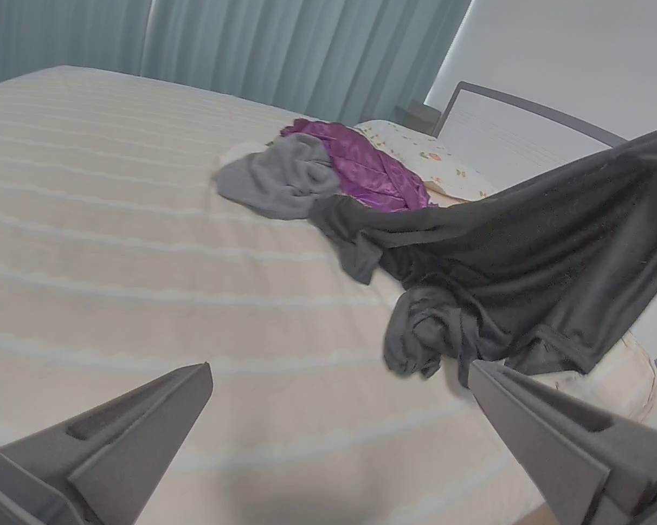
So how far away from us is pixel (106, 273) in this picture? Approx. 0.251 m
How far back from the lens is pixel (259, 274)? Approx. 0.334 m
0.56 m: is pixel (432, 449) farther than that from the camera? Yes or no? No
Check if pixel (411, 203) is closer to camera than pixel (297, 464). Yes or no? No
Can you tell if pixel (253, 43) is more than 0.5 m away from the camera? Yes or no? Yes
